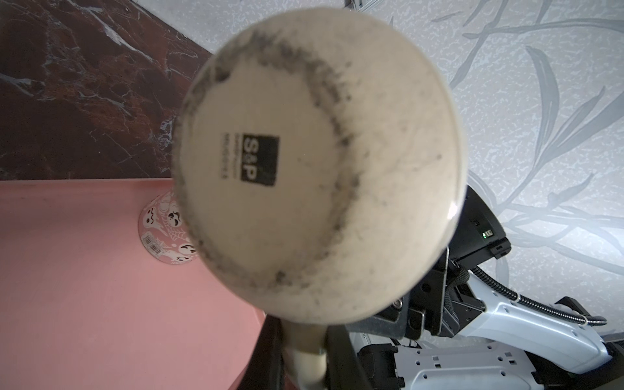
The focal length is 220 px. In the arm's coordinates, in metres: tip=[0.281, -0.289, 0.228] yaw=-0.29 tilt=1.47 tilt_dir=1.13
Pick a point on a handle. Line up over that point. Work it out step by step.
Handle: at (304, 358)
Spot straight below the gripper: below the image
Error right in the image ≈ -0.015 m
Error up in the image ≈ -0.019 m, ignoring height (the point only appears above the landing spot because of the viewpoint)
Image right, in the arm's axes = (cos(yaw), sin(yaw)) = (cos(-0.29), sin(-0.29)) = (0.958, -0.286)
Image up, in the arm's axes = (-sin(yaw), cos(yaw)) = (0.286, 0.958)
Move = error right * image right + error up * image up = -0.015 * (0.958, -0.286) + (-0.019) * (0.286, 0.958) = (-0.020, -0.014) m
Goal = tip + move = (0.281, -0.289) + (-0.020, -0.014) = (0.261, -0.303) m
Distance to move = sqrt((-0.020)^2 + (-0.014)^2) = 0.024 m
Lined up already (within 0.02 m)? 0.024 >= 0.02, so no
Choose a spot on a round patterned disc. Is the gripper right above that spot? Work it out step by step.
Round patterned disc: at (162, 229)
Spot straight below the gripper: below the image
Error right in the image ≈ -0.027 m
Error up in the image ≈ 0.120 m
Image right, in the arm's axes = (cos(yaw), sin(yaw)) = (cos(-0.29), sin(-0.29)) = (0.958, -0.286)
Image up, in the arm's axes = (-sin(yaw), cos(yaw)) = (0.286, 0.958)
Move = error right * image right + error up * image up = -0.027 * (0.958, -0.286) + 0.120 * (0.286, 0.958) = (0.008, 0.123) m
Goal = tip + move = (0.281, -0.289) + (0.008, 0.123) = (0.289, -0.166) m
Distance to move = sqrt(0.008^2 + 0.123^2) = 0.123 m
Lined up (within 0.02 m)? 0.123 >= 0.02, so no
